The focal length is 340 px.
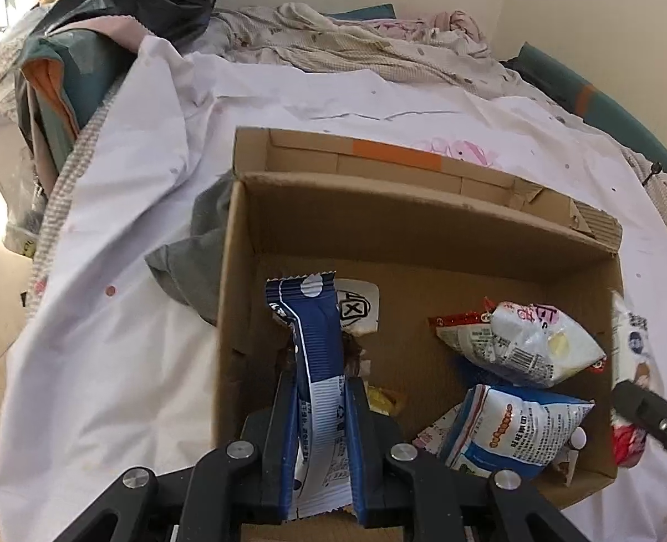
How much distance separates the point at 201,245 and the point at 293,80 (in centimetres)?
49.6

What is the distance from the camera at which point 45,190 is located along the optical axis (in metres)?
0.365

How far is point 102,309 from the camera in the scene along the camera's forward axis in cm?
24.9

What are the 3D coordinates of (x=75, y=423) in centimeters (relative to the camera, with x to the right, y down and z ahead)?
(-20.1, 11.5, 19.0)

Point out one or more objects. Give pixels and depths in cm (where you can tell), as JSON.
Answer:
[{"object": "grey cloth", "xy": [189, 259], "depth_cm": 25.7}, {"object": "rice cake packet", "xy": [631, 343]}, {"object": "open cardboard box", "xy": [428, 232], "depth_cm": 21.0}]

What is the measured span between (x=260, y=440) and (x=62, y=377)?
0.245m

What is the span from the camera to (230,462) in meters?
0.067

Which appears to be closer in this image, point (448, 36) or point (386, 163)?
point (386, 163)

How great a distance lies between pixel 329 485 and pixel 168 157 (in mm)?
382

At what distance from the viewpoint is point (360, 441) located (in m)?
0.078

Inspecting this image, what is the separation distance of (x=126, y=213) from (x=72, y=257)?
7.3 cm

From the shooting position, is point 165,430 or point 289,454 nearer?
point 289,454

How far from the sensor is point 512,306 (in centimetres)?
17.9

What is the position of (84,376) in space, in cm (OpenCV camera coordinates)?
(-20.1, 8.1, 21.2)

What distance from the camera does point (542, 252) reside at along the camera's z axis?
220mm

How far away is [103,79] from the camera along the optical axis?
0.321 m

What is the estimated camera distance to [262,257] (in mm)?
250

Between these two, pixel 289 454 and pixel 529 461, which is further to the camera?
pixel 529 461
